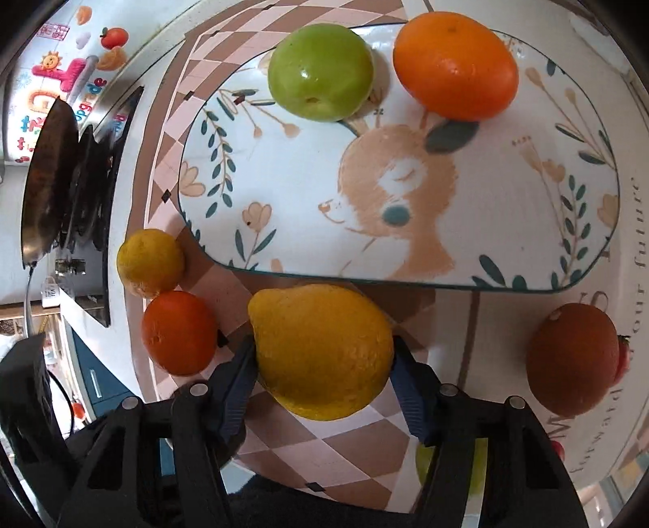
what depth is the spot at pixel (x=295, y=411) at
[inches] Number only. 3.8
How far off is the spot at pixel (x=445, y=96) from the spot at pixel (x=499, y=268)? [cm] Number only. 7.8
